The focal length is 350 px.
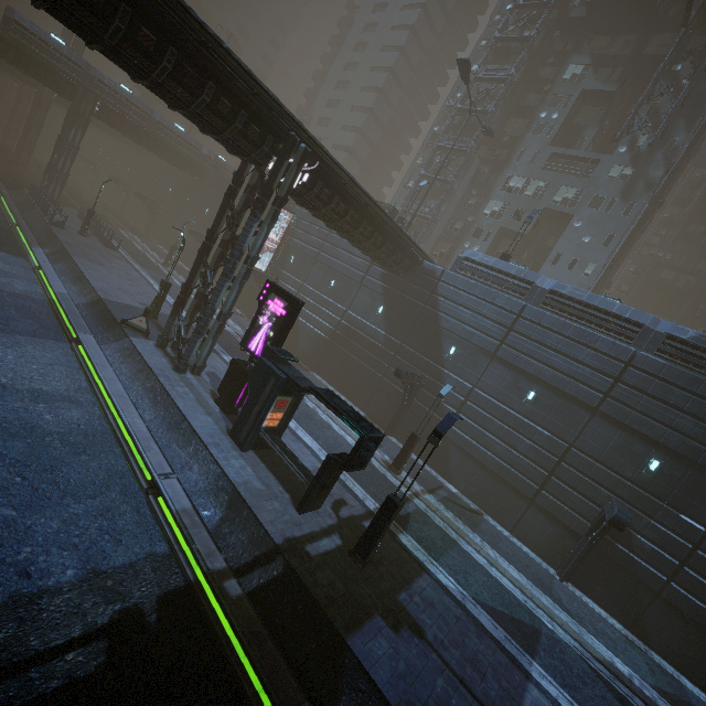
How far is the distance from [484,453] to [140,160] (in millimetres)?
68795

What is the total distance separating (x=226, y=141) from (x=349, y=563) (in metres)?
16.2

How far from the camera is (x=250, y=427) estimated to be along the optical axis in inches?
536

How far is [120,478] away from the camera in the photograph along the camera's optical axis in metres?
11.0

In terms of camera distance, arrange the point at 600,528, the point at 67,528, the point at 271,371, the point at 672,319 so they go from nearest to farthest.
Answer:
the point at 67,528 → the point at 271,371 → the point at 600,528 → the point at 672,319

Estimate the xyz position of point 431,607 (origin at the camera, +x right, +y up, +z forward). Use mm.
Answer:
(2508, -8087, 11227)

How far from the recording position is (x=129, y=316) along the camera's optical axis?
66.7ft

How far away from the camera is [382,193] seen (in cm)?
6056

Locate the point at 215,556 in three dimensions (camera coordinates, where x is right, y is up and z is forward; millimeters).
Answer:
(-3632, -5383, 9336)

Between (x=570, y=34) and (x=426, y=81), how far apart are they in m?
23.6

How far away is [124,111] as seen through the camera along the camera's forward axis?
36.6 m

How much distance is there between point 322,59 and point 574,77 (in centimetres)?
4157

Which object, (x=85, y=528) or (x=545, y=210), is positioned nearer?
(x=85, y=528)

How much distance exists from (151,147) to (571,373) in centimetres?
4790

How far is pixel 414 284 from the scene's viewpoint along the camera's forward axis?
2611cm

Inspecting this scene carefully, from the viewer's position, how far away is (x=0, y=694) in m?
5.81

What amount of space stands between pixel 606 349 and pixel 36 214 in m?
45.3

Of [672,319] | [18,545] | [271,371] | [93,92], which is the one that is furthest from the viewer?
[672,319]

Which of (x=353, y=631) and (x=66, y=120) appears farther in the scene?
(x=66, y=120)

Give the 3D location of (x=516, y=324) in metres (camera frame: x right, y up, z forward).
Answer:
(9.96, 1.71, 21.45)

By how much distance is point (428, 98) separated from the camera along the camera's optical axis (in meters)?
58.7

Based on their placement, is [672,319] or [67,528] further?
[672,319]

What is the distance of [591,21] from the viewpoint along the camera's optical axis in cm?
3506
